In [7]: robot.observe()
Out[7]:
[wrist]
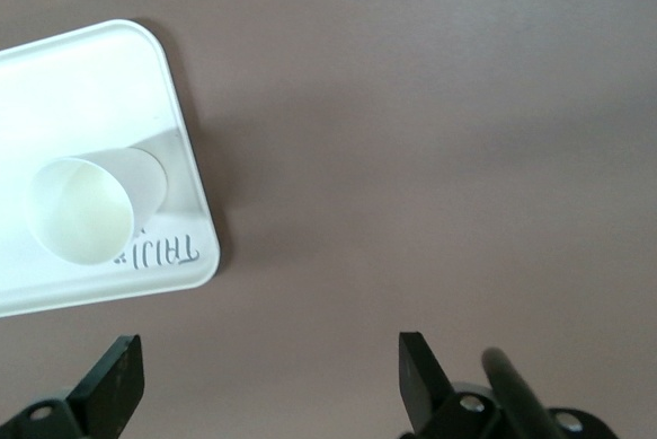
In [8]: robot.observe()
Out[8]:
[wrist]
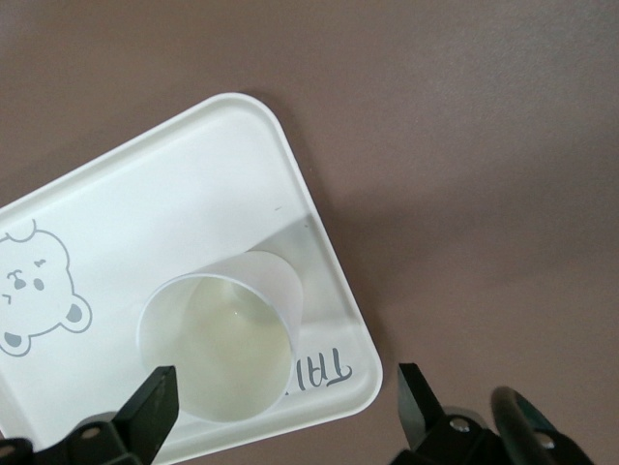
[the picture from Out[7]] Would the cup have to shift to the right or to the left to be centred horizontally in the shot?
right
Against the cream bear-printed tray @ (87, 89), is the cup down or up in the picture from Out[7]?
down
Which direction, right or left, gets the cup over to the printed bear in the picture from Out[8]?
left
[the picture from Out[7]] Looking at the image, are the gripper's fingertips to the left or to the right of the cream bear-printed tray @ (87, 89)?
right
